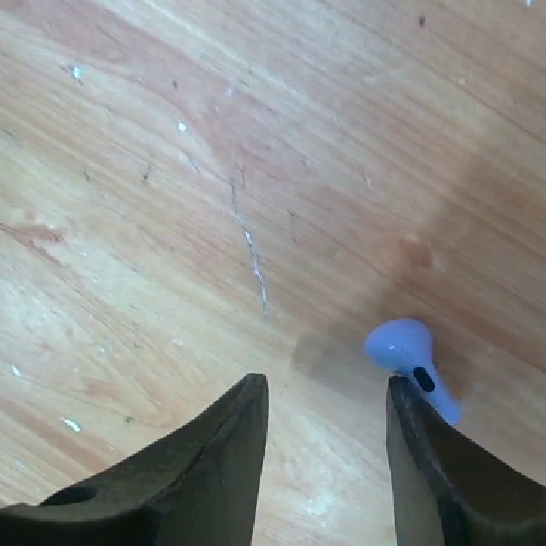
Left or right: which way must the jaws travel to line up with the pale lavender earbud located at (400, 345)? right
